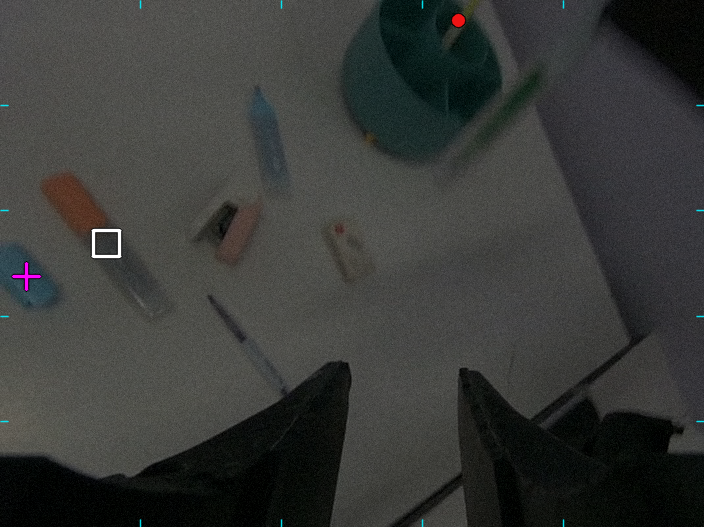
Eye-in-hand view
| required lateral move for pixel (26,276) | Left. |
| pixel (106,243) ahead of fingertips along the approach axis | 0.188 m. |
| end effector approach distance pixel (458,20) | 0.432 m. |
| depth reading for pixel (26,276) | 0.330 m. |
